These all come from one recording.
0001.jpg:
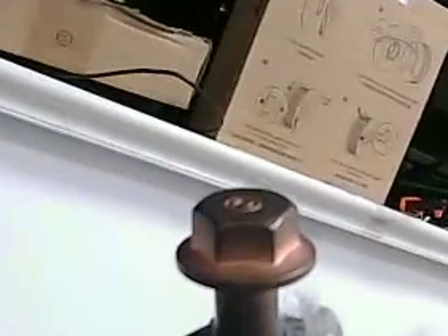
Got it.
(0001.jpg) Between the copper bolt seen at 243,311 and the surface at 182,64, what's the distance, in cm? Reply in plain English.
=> The segment joining the copper bolt seen at 243,311 and the surface at 182,64 has a length of 39.4cm.
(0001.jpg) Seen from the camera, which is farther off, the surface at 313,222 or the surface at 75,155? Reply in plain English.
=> In terms of distance to the camera, between the surface at 313,222 and the surface at 75,155 the larger belongs to the surface at 313,222.
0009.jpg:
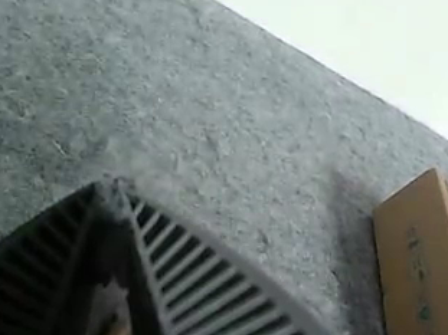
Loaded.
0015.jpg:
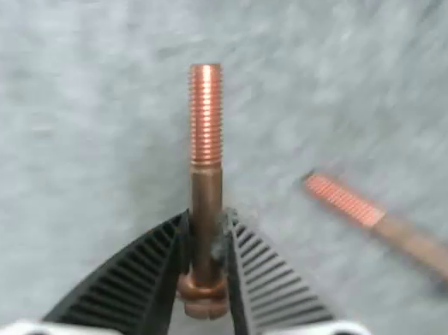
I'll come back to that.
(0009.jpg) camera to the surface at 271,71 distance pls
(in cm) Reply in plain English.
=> Seen from the camera, the surface at 271,71 lies at a depth of 45.9cm.
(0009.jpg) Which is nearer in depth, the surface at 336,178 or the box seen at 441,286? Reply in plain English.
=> Between the box seen at 441,286 and the surface at 336,178, the nearer to the camera turns out to be the box seen at 441,286.
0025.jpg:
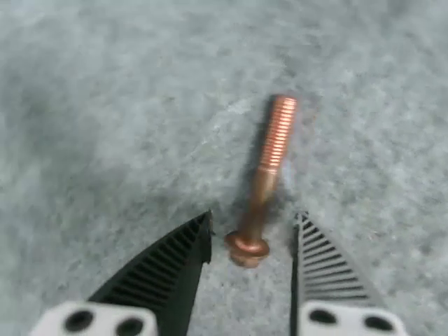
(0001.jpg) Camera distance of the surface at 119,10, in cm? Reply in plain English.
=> The photo places the surface at 119,10 at a depth of 47.0cm.
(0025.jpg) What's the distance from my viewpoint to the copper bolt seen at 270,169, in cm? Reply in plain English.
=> The depth of the copper bolt seen at 270,169 is 13.3cm.
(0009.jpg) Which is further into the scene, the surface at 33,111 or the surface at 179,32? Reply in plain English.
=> Of the two, the surface at 33,111 and the surface at 179,32, the farther is the surface at 179,32.
